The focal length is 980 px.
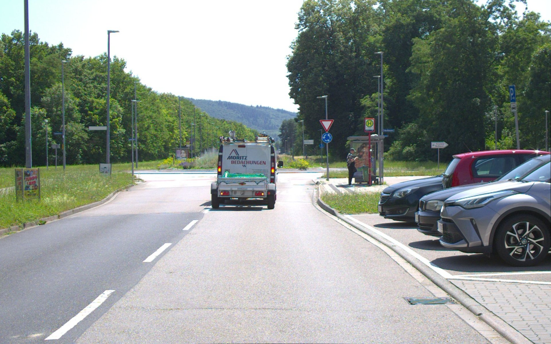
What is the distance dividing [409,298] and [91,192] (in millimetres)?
26438

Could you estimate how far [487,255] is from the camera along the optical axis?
40.8 feet

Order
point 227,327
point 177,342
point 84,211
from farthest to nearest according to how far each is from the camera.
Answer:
point 84,211
point 227,327
point 177,342

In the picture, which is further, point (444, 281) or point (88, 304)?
point (444, 281)

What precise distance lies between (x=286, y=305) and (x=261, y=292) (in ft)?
3.13

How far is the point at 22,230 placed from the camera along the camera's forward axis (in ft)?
69.4

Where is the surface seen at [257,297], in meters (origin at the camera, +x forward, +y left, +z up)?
(10.73, 0.18, -1.40)

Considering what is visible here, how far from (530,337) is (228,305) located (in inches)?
126

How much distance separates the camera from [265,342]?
26.5 feet

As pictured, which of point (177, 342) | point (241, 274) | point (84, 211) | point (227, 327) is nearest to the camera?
point (177, 342)

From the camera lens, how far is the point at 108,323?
901 cm

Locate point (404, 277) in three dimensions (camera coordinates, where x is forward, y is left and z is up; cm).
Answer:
(1249, -166, -138)

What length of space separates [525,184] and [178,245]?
20.5 ft

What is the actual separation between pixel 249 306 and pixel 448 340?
98.8 inches

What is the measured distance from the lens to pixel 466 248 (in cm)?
1266

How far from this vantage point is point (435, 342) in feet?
26.8

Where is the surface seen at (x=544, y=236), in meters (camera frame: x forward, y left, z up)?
(12.50, -3.45, -0.85)

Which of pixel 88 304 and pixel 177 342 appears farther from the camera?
pixel 88 304

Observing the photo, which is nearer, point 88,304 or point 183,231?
point 88,304

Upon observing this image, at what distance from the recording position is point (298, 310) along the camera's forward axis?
388 inches

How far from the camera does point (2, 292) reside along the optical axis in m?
11.5

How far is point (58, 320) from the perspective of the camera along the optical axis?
30.5ft

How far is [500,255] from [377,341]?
4.81m
